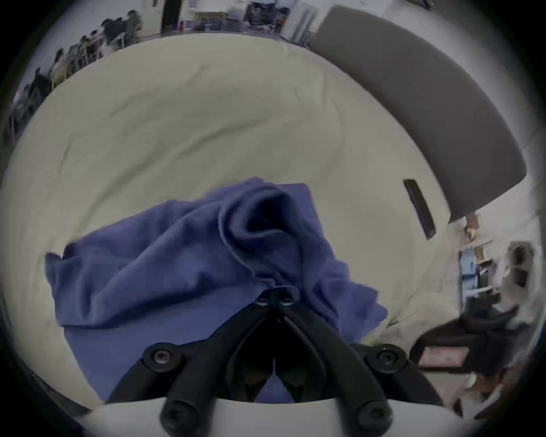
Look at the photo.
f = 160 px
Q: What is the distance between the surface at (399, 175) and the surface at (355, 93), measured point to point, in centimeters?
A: 35.9 centimeters.
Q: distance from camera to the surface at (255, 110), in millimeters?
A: 202 millimeters.
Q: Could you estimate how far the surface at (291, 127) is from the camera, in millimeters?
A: 213 millimeters.
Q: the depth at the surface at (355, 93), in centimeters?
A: 40.3 centimeters.
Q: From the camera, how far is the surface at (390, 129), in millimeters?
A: 381 millimeters.
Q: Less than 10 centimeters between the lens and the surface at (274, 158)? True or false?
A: False.
